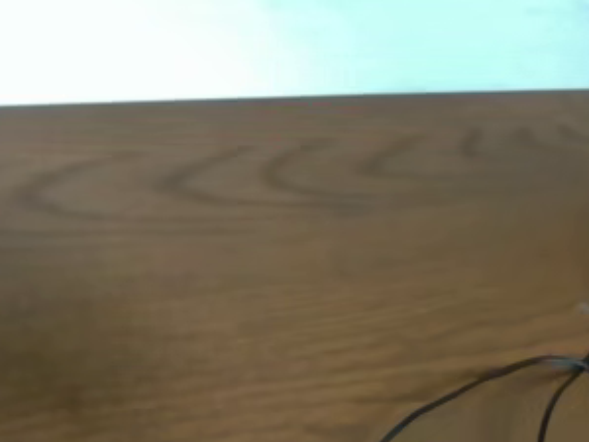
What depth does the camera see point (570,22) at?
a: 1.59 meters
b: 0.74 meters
b
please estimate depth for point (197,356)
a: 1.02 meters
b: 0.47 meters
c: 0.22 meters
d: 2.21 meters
b
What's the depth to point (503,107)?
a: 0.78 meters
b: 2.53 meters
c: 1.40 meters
a
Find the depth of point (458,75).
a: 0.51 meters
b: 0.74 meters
b
